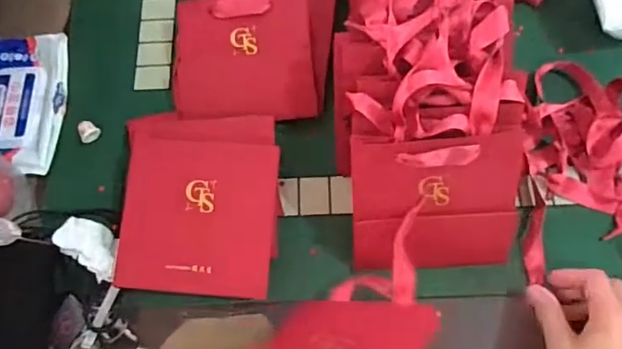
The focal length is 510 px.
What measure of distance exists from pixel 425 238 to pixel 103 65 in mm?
392

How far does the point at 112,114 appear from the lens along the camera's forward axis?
0.54 meters

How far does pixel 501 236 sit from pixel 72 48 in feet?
1.60

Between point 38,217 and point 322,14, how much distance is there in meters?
0.36

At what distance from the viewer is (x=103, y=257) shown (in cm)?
47.0

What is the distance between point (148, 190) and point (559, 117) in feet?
1.35

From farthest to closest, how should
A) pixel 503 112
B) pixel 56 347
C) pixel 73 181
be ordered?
pixel 73 181
pixel 56 347
pixel 503 112

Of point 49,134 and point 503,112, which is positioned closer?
point 503,112

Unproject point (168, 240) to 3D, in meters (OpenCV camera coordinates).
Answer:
(-0.130, 0.061, 0.465)

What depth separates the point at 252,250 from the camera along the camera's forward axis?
459 millimetres

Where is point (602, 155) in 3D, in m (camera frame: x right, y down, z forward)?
(0.272, -0.018, 0.476)

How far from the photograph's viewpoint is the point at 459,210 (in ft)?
1.43

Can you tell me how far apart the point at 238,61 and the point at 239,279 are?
0.23m

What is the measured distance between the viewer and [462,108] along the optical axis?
0.41 metres

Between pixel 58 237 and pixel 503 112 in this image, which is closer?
pixel 503 112

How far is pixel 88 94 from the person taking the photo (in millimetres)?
551

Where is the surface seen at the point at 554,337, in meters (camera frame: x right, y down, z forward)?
(0.195, 0.130, 0.409)

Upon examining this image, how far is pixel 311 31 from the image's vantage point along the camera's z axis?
531 millimetres

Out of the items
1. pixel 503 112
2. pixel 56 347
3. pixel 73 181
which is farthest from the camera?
pixel 73 181

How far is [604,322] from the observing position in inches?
15.26

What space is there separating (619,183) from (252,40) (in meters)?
0.39

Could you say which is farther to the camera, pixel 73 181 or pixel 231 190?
pixel 73 181

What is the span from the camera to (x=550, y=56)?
56.1 centimetres
